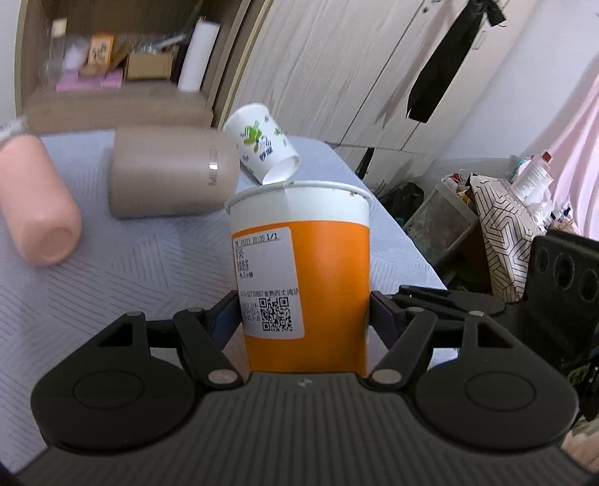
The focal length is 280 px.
> How far from the camera would you say the orange cup at (299, 268) is? Give it in centimeters.
About 11.0 centimetres.
> Find which of the pale patterned worktop at (93, 284) and the white cup at (261, 142) lies farther from the camera.
The white cup sits farther back.
> How far does the tan tumbler at (173, 171) lie from the point of view of this shot? Give it in centimeters.
The depth is 18.4 centimetres.
> Between the spot at (81, 268) and the spot at (463, 46), which is at greater depth?
Farther: the spot at (463, 46)
